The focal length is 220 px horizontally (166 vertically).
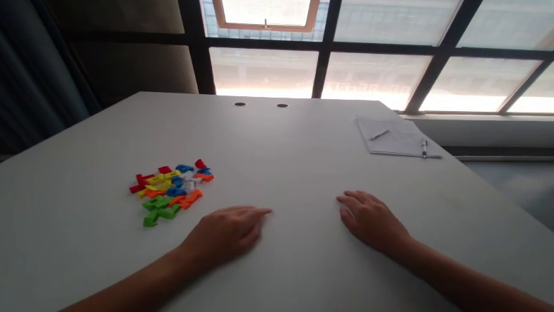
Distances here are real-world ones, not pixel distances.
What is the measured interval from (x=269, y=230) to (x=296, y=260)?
81 mm

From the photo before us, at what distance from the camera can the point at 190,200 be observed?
473 millimetres

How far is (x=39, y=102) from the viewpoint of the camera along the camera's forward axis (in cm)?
138.9

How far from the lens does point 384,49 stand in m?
1.42

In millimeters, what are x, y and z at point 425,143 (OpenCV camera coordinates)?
(495, -57, 720)

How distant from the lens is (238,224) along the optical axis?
1.206 feet

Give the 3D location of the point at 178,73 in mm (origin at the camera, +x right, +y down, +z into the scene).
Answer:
(-662, -736, 1447)

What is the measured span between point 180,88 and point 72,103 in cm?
73.6

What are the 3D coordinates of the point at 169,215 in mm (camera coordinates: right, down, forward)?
(-204, 148, 434)

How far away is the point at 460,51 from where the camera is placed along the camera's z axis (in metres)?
1.43

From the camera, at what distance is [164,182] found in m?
0.51

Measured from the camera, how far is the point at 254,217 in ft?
1.27

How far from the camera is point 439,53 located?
57.18 inches

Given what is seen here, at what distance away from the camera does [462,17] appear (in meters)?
1.25
